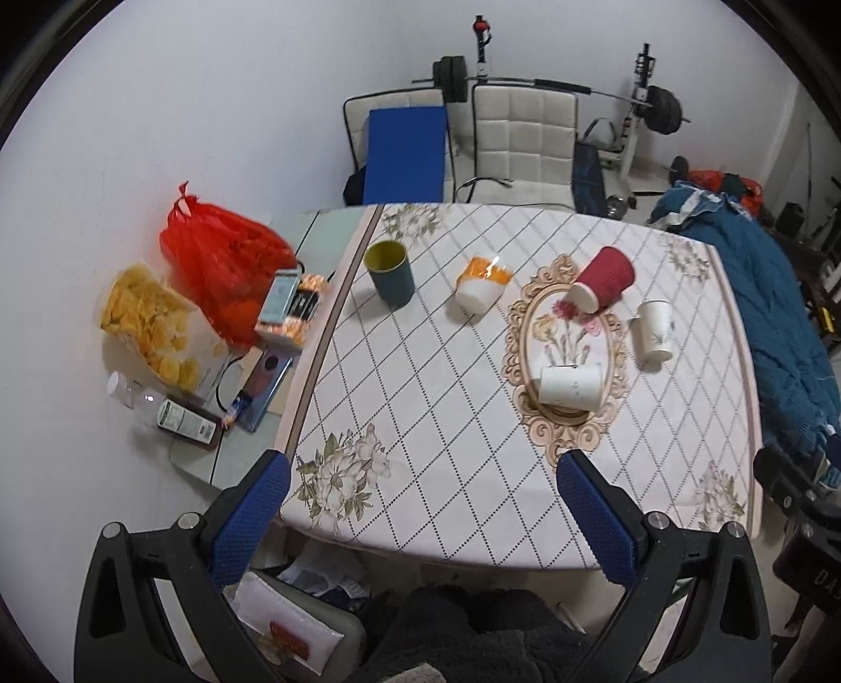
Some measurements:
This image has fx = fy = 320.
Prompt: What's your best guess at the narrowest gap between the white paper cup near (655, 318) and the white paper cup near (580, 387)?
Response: around 12 centimetres

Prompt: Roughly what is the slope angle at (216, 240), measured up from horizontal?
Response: around 69°

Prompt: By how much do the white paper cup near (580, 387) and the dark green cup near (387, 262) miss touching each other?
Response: around 25 centimetres

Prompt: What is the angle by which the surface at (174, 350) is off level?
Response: around 85°

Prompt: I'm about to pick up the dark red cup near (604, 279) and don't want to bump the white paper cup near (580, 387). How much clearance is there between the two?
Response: around 11 centimetres

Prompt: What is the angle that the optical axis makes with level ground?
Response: around 60°

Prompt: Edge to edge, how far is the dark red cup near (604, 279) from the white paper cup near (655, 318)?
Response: around 4 centimetres

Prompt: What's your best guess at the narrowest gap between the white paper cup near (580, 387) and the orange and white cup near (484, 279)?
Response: around 13 centimetres

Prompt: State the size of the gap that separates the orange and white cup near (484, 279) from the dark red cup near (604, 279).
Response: around 10 centimetres

